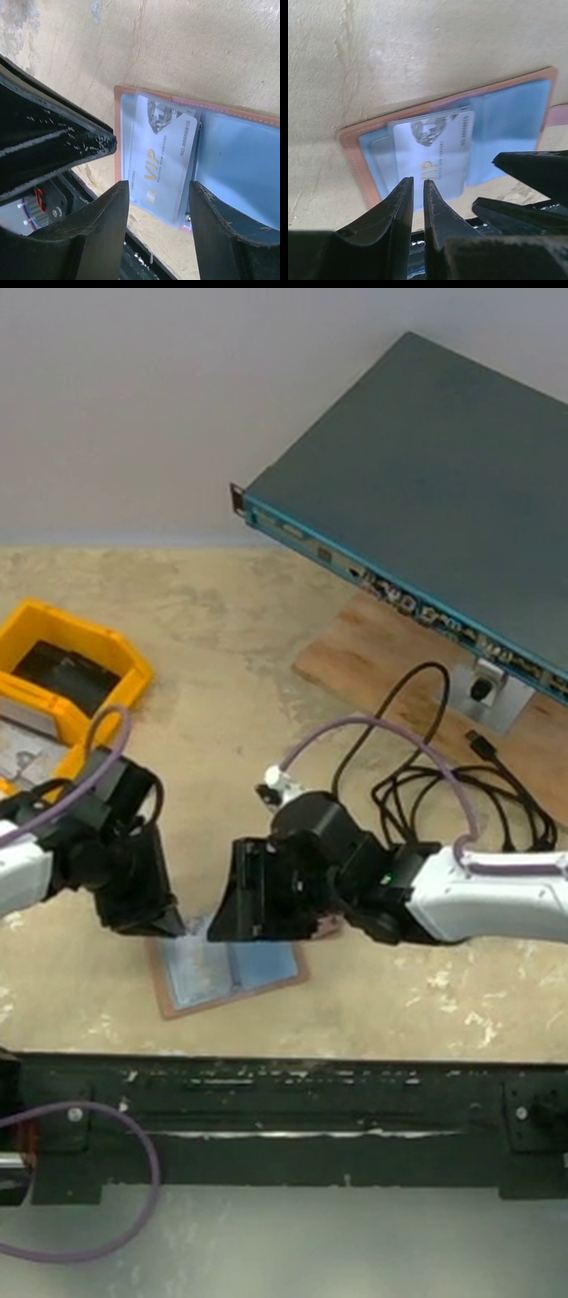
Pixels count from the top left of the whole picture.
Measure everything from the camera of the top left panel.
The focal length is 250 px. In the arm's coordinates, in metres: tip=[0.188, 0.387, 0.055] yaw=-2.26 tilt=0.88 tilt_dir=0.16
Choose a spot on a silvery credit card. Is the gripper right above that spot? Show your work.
Silvery credit card: pixel (163, 160)
Going straight down, the gripper lands at: (189, 172)
Offset right in the image ≈ -0.023 m
Offset up in the image ≈ 0.004 m
Image right, in the arm's axes = (cos(yaw), sin(yaw)) = (cos(-2.26), sin(-2.26)) = (-0.636, -0.772)
Image up, in the arm's axes = (-sin(yaw), cos(yaw)) = (0.772, -0.636)
Move = offset right * image right + offset up * image up = -0.023 * (-0.636, -0.772) + 0.004 * (0.772, -0.636) = (0.018, 0.015) m
New position = tip + move = (0.188, 0.387) + (0.018, 0.015) = (0.206, 0.402) m
Distance to move = sqrt(0.018^2 + 0.015^2) = 0.023 m
Lined up (within 0.02 m)? 0.023 >= 0.02, so no
